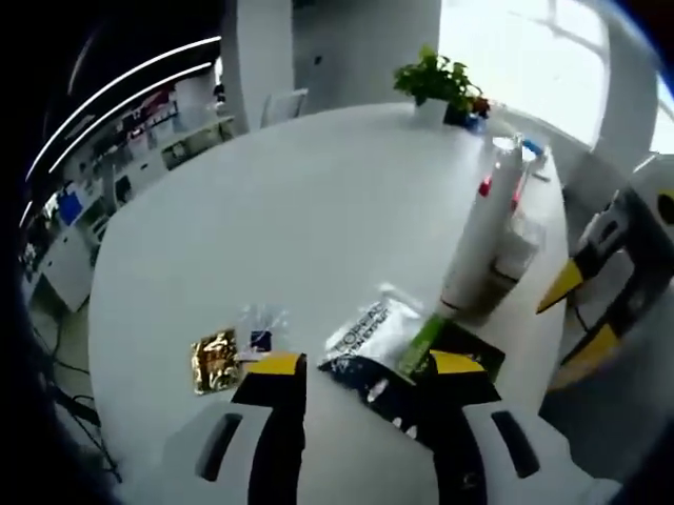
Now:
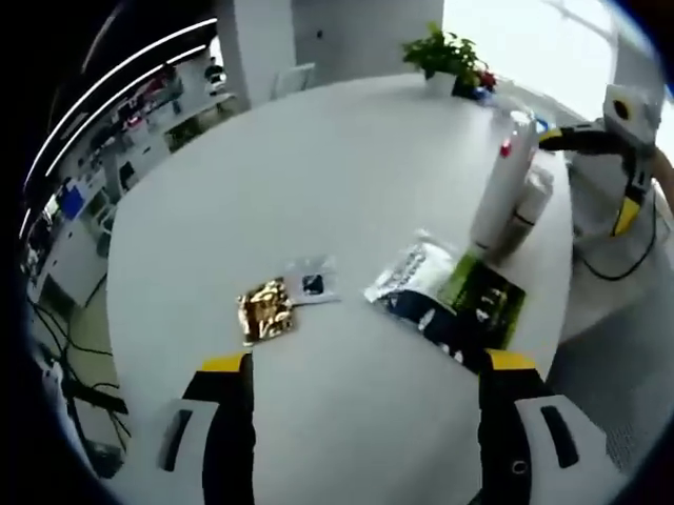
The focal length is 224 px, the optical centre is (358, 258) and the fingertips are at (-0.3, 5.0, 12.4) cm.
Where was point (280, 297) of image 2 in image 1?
[229, 350]
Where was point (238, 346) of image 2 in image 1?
[190, 393]
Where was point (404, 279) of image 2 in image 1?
[357, 343]
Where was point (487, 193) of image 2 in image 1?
[462, 239]
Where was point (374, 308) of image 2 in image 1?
[321, 373]
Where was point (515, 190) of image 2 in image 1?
[494, 239]
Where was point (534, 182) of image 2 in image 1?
[519, 230]
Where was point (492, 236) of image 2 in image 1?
[463, 294]
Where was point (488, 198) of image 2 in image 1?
[462, 246]
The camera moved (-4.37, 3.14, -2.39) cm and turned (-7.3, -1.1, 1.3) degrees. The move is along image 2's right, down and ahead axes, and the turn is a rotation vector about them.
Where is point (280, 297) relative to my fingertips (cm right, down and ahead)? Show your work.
In image 1: (229, 350)
Lens distortion: too large to triangulate
Depth by eye ≈ 22.7 cm
Right of the camera ≈ -8.4 cm
Down from the camera ≈ 4.2 cm
Offset = (right, down, depth) - fingertips = (-8.4, 4.2, 22.7) - (-0.3, 5.0, 12.4) = (-8.1, -0.8, 10.3) cm
Between the fingers? no
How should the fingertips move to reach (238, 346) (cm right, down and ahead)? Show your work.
In image 1: (190, 393)
Lens distortion: too large to triangulate
Depth by eye ≈ 19.4 cm
Right of the camera ≈ -12.4 cm
Down from the camera ≈ 9.1 cm
Offset = (right, down, depth) - fingertips = (-12.4, 9.1, 19.4) - (-0.3, 5.0, 12.4) = (-12.1, 4.1, 7.0) cm
Between the fingers? no
